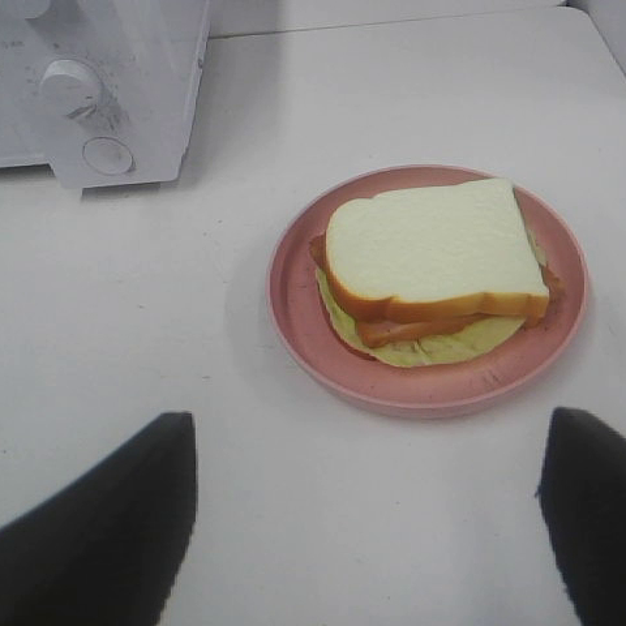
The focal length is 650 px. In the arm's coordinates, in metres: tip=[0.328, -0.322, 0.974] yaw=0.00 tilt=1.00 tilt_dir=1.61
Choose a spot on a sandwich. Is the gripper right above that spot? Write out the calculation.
Sandwich: at (432, 261)
Going straight down, the gripper lands: below the image
Gap right in the image: about 0.033 m
Gap up in the image: about 0.205 m
Image right, in the arm's axes = (cos(yaw), sin(yaw)) = (cos(0.00), sin(0.00)) = (1.000, 0.000)
Image up, in the arm's axes = (-sin(yaw), cos(yaw)) = (0.000, 1.000)
Move = gap right * image right + gap up * image up = 0.033 * (1.000, 0.000) + 0.205 * (0.000, 1.000) = (0.033, 0.205) m
Goal = tip + move = (0.328, -0.322) + (0.033, 0.205) = (0.361, -0.117) m
Length of the move = sqrt(0.033^2 + 0.205^2) = 0.208 m
Lined up (within 0.02 m)? 0.208 >= 0.02, so no
